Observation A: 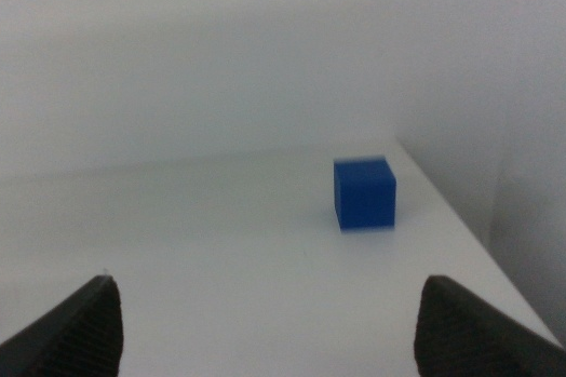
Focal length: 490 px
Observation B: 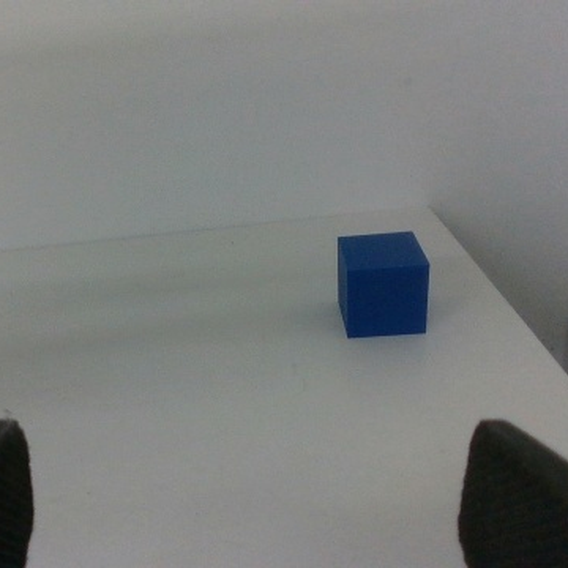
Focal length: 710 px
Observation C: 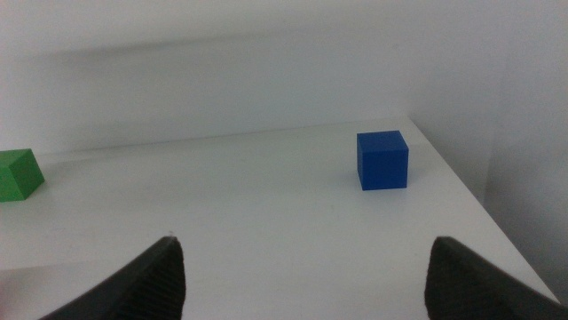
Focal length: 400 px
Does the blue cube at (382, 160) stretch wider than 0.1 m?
No.
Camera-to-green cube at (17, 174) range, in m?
0.520 m.
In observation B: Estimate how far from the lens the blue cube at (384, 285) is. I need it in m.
0.443 m.
